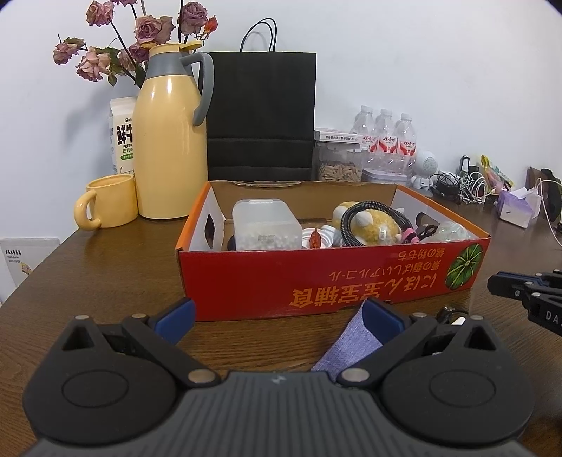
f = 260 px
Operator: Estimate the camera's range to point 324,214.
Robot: Looks like 436 millimeters.
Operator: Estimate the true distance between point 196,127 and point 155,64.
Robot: I'd say 144 millimeters.
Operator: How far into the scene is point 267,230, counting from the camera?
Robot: Point 267,230 sits about 249 millimeters away.
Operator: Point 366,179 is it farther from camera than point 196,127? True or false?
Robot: true
